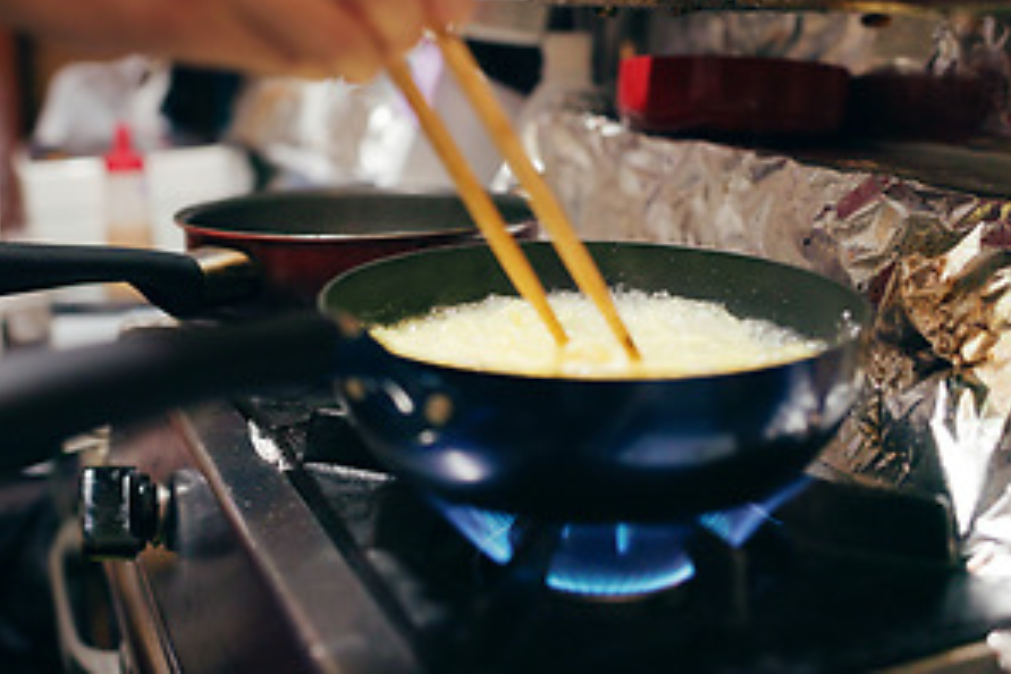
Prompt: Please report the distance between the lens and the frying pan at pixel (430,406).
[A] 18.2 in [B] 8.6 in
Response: [A]

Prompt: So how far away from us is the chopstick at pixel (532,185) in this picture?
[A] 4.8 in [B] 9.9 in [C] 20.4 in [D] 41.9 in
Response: [C]

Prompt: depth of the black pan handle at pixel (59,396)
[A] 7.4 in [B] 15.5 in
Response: [B]

